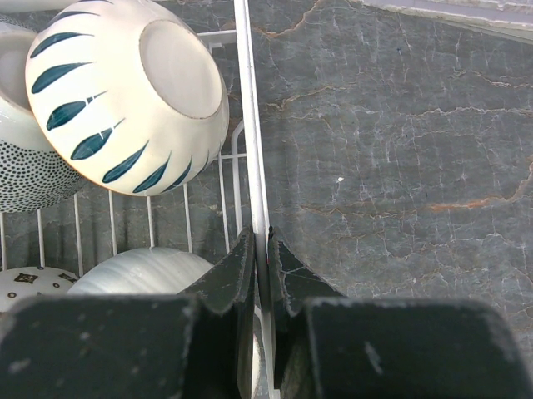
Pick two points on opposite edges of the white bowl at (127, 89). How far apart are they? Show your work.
Real size ≈ 8.9 cm
Edge pixels: (64, 158), (192, 30)
Size in the image = √((192 - 64)² + (158 - 30)²) = 181 px
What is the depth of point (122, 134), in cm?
14.6
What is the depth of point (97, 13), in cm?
14.6
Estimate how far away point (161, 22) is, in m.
0.155
